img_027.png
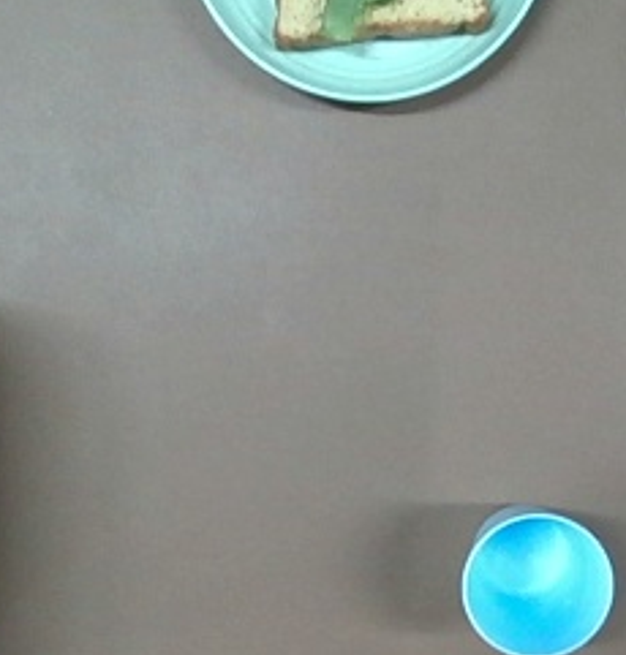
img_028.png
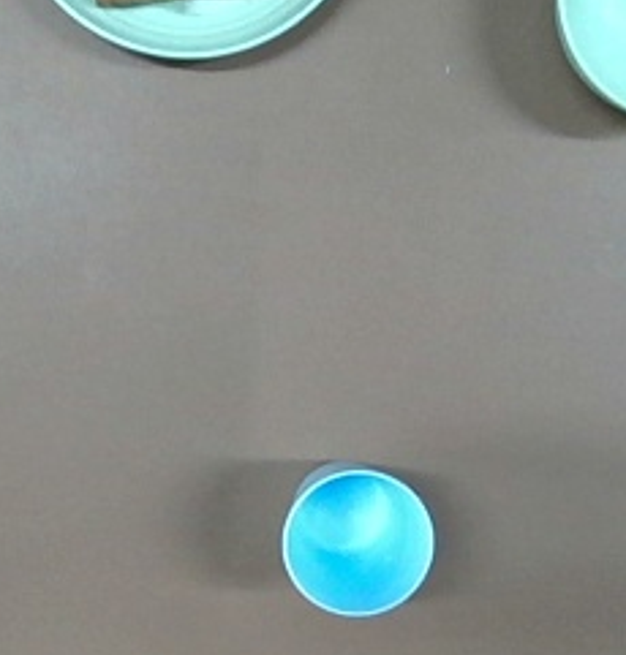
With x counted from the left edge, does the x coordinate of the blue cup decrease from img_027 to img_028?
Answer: yes
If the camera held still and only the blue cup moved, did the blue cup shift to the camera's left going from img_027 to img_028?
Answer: yes
